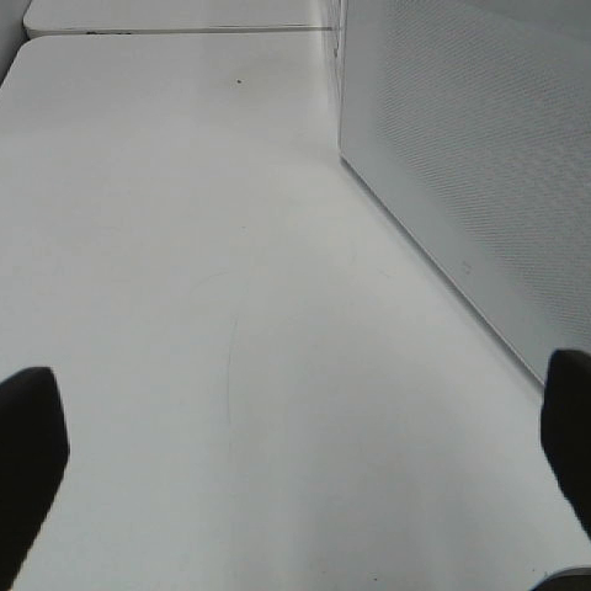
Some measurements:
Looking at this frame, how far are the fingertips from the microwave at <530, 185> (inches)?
10.4in

